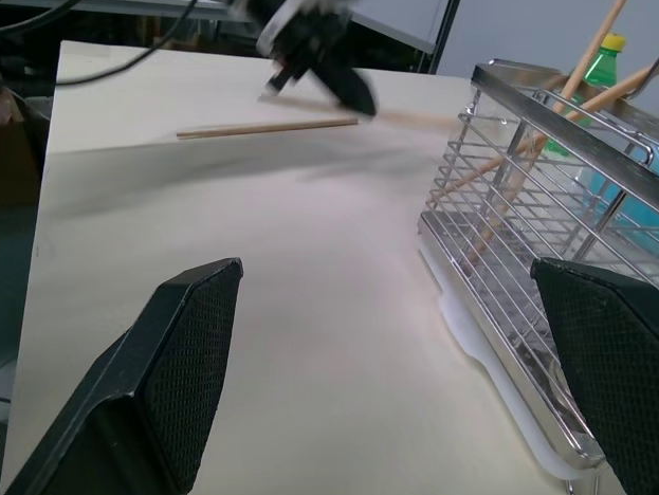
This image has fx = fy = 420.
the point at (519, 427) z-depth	0.231 m.
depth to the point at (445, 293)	0.300 m.
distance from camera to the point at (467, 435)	0.222 m.
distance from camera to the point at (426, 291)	0.311 m.
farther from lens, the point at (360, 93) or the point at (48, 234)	The point at (360, 93).
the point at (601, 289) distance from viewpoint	0.075 m.
